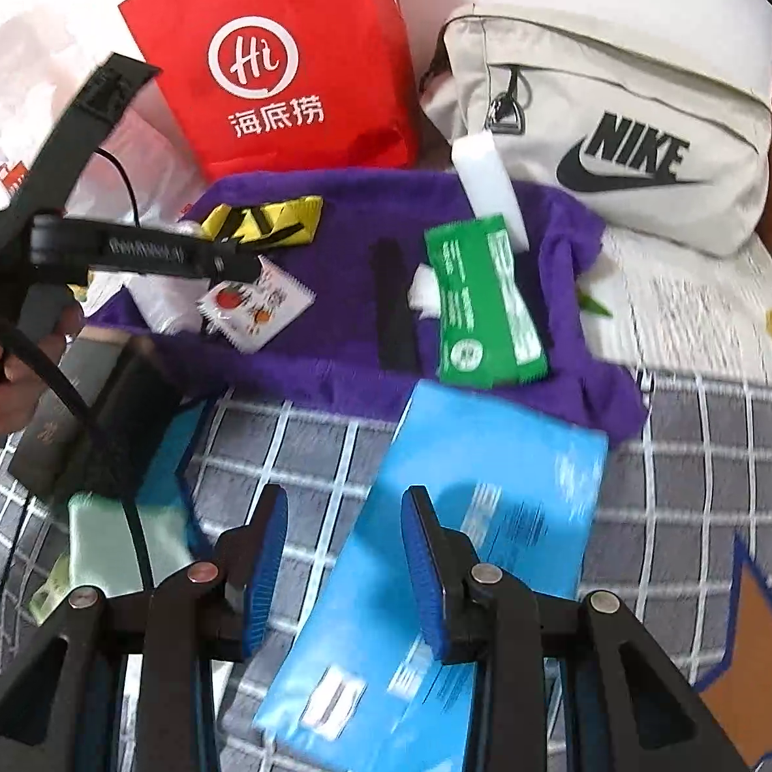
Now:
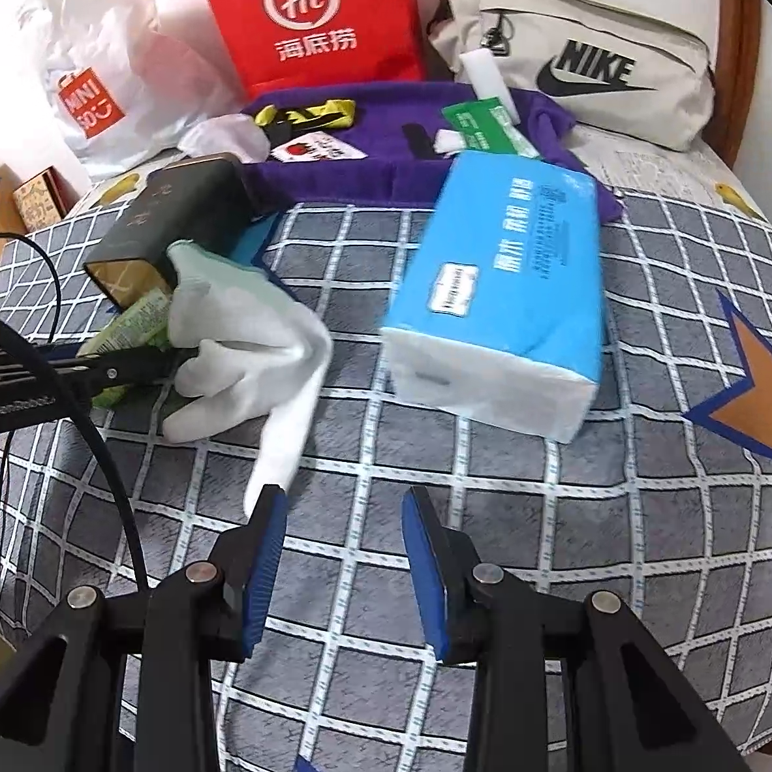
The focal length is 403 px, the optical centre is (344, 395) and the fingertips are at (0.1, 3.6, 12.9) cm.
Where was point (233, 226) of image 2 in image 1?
[158, 413]
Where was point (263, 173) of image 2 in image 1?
[182, 355]
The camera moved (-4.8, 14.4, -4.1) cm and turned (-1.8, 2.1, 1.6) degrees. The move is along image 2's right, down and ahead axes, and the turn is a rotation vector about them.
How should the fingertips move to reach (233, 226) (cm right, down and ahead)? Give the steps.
Match in image 1: (158, 413)
Lens distortion: too large to triangulate
Depth by eye ≈ 27.8 cm
Right of the camera ≈ -8.4 cm
Down from the camera ≈ -12.8 cm
From the fingertips = (right, down, depth) - fingertips = (-8.4, -12.8, 27.8) - (0.1, 3.6, 12.9) = (-8.5, -16.4, 14.9) cm
Between the fingers? no
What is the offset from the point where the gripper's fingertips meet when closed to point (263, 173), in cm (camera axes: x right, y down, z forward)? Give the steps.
Match in image 1: (182, 355)
Lens distortion: too large to triangulate
Depth by eye ≈ 27.4 cm
Right of the camera ≈ -6.3 cm
Down from the camera ≈ -17.2 cm
From the fingertips = (right, down, depth) - fingertips = (-6.3, -17.2, 27.4) - (0.1, 3.6, 12.9) = (-6.4, -20.8, 14.5) cm
Between the fingers? no
